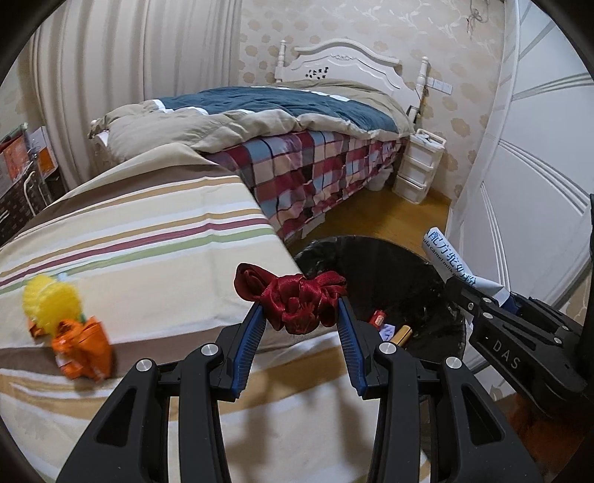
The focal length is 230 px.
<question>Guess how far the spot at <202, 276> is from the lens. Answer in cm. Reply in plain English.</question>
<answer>The camera is separated from the spot at <202, 276> by 18.7 cm.</answer>
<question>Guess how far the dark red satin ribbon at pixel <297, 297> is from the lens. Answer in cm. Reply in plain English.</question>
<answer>The camera is separated from the dark red satin ribbon at pixel <297, 297> by 11.5 cm.</answer>
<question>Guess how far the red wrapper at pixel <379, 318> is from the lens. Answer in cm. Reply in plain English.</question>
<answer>The camera is separated from the red wrapper at pixel <379, 318> by 36.7 cm.</answer>
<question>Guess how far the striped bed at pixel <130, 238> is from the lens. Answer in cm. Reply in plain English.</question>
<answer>The camera is separated from the striped bed at pixel <130, 238> by 21.0 cm.</answer>
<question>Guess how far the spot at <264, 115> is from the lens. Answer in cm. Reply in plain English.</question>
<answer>The camera is separated from the spot at <264, 115> by 49.1 cm.</answer>
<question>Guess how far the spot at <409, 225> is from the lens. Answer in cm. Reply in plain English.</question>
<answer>The camera is separated from the spot at <409, 225> by 145.0 cm.</answer>
